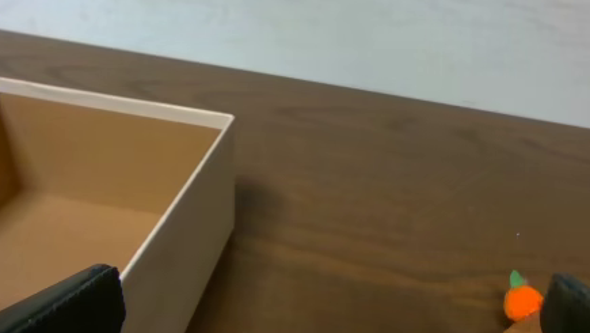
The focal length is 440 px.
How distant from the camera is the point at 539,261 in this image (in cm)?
34.9

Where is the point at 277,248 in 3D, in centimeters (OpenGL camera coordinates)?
(-1.3, -6.2, -34.5)

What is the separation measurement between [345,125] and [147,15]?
32.1cm

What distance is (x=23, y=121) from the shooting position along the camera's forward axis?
0.326 meters

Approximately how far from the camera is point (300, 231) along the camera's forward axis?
0.363 metres

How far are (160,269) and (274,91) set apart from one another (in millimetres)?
399

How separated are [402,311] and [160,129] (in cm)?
20.7

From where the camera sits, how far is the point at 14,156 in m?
0.352

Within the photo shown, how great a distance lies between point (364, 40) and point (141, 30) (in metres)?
0.314

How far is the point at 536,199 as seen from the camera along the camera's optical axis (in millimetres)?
421

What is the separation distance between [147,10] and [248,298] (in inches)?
18.16

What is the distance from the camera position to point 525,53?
20.93 inches

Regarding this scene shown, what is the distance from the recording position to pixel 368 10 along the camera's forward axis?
544 mm

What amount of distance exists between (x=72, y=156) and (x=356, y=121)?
308 mm

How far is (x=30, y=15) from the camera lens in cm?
65.6

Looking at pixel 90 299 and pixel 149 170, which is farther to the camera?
pixel 149 170

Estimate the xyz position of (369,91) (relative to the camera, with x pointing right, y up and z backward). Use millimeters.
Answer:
(105, 105, -607)

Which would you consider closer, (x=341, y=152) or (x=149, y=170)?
(x=149, y=170)

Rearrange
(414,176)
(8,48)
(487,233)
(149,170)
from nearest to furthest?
(149,170) → (487,233) → (414,176) → (8,48)

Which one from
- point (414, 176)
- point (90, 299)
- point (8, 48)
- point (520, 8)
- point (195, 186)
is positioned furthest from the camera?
point (8, 48)

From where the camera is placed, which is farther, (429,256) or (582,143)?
(582,143)

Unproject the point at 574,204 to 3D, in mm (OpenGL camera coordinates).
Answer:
(278, -38, -418)

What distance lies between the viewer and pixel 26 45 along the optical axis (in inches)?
25.35
